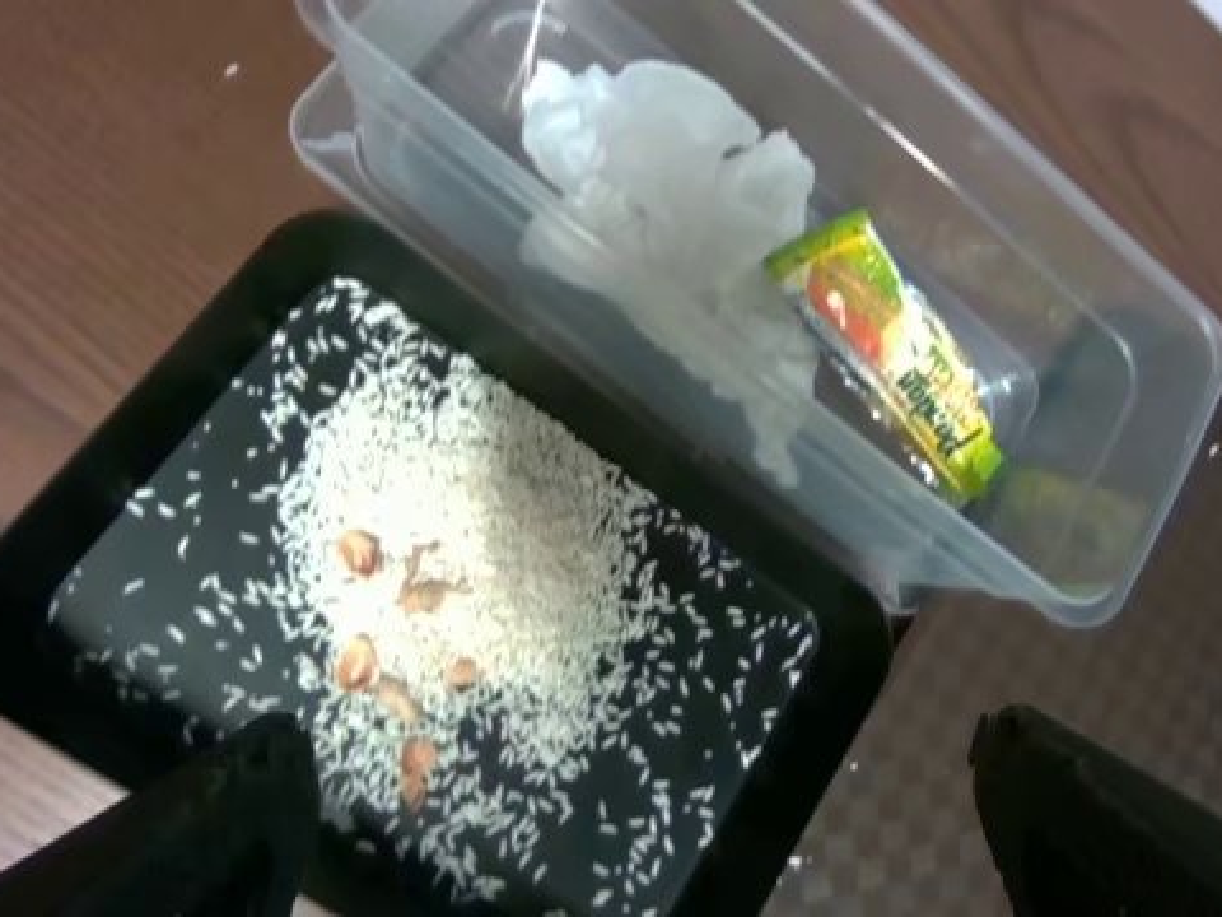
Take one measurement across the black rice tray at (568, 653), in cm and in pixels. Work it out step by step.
Real span ≈ 28.5 cm
Edges: (109, 419), (783, 863)
Span in pixels = sqrt((783 - 109)^2 + (863 - 419)^2) = 807 px
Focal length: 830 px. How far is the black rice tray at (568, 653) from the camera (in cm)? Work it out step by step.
Distance from the camera = focal length * real span / span in pixels = 830 * 28.5 / 807 = 29.3 cm
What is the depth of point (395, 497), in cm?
30.9
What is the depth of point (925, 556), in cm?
30.2
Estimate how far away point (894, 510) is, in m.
0.27
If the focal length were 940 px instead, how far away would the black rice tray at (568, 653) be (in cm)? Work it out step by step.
Distance from the camera = focal length * real span / span in pixels = 940 * 28.5 / 807 = 33.2 cm
